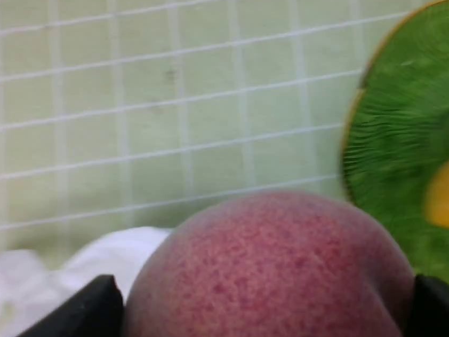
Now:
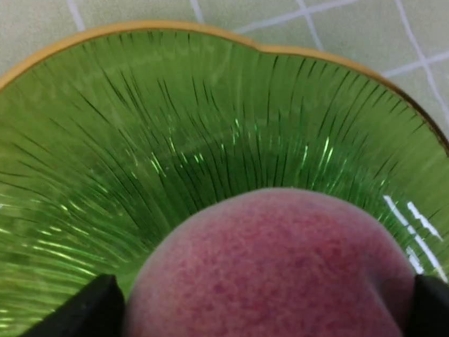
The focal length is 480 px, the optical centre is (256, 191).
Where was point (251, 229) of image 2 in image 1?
moved
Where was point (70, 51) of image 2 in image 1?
out of view
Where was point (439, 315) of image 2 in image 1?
on the gripper
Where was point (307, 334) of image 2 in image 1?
moved
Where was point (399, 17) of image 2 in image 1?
out of view
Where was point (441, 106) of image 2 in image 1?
out of view
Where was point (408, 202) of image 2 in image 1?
out of view
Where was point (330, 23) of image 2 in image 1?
out of view
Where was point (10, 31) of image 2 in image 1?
out of view
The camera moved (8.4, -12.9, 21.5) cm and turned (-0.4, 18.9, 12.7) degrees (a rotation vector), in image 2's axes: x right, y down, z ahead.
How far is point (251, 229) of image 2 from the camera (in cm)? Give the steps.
Match in image 1: it moved, so can't triangulate
Estimated depth ≈ 9.5 cm
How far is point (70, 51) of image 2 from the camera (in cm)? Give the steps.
Match in image 1: out of view, so can't triangulate
Estimated depth ≈ 15.8 cm
